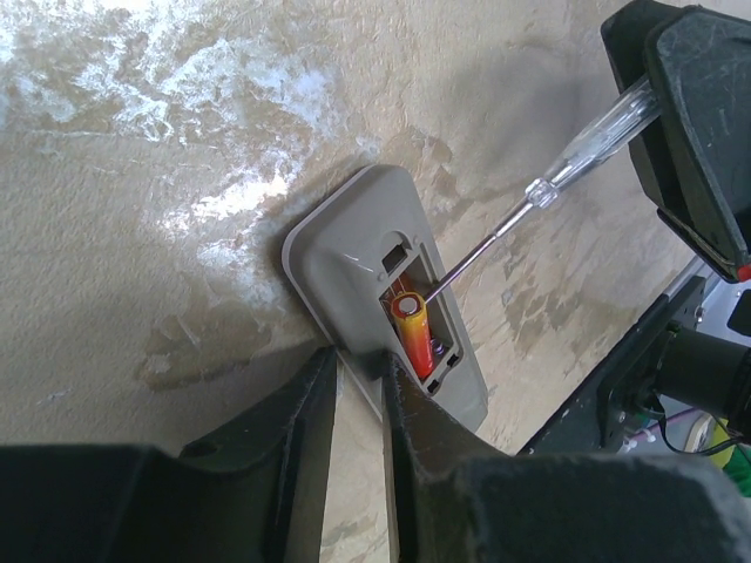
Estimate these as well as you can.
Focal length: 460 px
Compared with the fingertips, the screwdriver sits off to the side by 9 cm right.
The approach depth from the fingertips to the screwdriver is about 5 cm.
